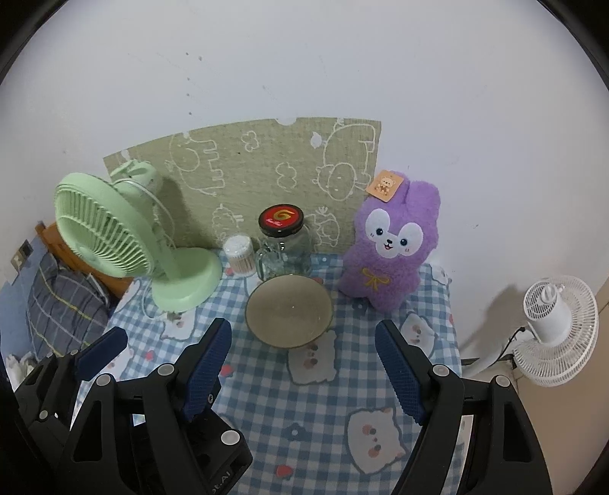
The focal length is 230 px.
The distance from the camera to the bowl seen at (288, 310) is 37.0 cm.
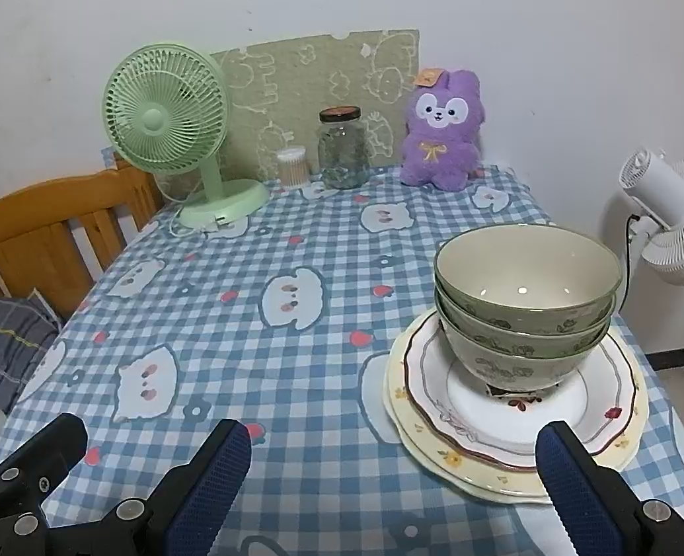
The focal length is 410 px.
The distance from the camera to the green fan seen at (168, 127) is 53.0 cm.
